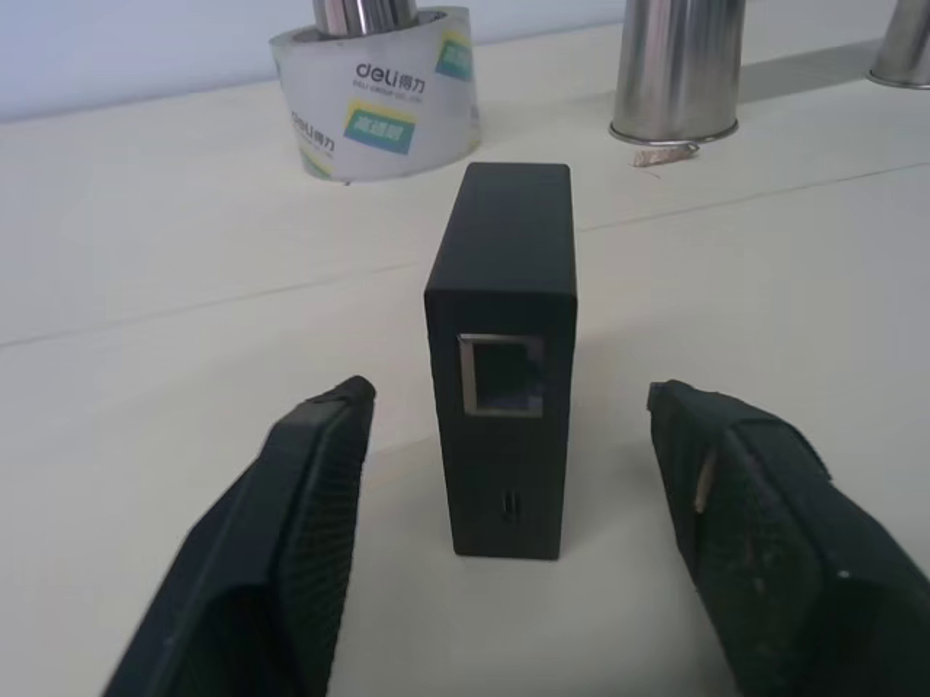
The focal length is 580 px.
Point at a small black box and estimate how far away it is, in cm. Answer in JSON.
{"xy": [502, 294], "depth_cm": 7.9}
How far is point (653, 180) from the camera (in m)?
0.237
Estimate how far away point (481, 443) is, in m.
0.092
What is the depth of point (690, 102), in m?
0.263
